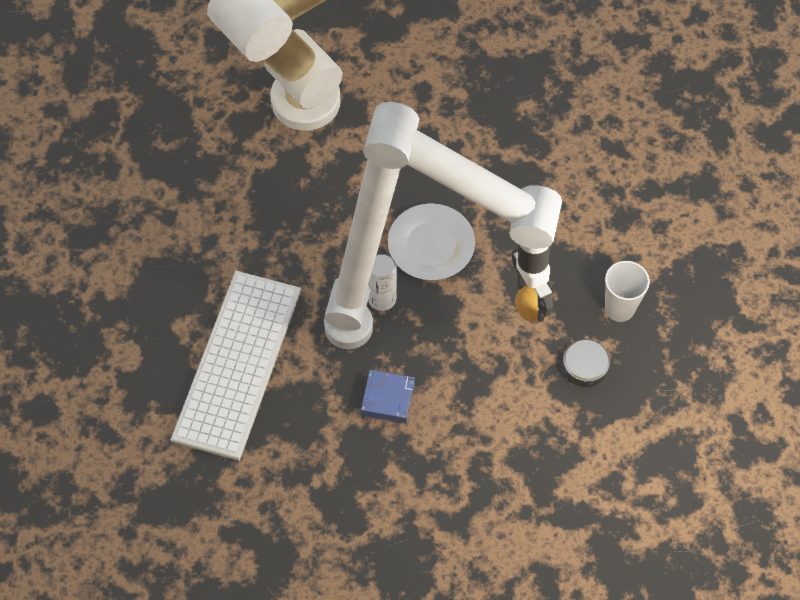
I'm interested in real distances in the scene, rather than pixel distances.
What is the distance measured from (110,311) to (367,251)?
609 mm

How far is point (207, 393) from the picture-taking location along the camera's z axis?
3.012 m

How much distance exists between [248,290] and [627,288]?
70.7cm

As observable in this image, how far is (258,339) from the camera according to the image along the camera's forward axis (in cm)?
305.8

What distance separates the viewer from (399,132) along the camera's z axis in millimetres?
2431

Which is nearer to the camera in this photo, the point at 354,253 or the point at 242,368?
the point at 354,253

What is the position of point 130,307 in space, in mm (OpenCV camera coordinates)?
(-504, 14, 3106)

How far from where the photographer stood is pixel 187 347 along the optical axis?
10.070ft

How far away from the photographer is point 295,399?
3.023 m

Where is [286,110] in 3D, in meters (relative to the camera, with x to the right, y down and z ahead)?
(-0.223, -0.373, 3.265)

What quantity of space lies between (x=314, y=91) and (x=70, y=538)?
0.958 m

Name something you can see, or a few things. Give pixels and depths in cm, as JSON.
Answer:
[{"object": "cup", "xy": [624, 289], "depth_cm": 309.8}, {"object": "keyboard", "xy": [236, 366], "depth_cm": 303.3}]

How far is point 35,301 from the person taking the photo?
3.111m

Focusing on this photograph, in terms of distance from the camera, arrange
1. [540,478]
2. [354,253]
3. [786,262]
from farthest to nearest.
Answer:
[786,262] > [540,478] > [354,253]

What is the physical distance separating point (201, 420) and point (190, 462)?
0.078m

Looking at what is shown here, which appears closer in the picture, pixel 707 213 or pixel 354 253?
pixel 354 253

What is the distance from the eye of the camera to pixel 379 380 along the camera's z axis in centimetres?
301.1

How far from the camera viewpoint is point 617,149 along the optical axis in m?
3.269
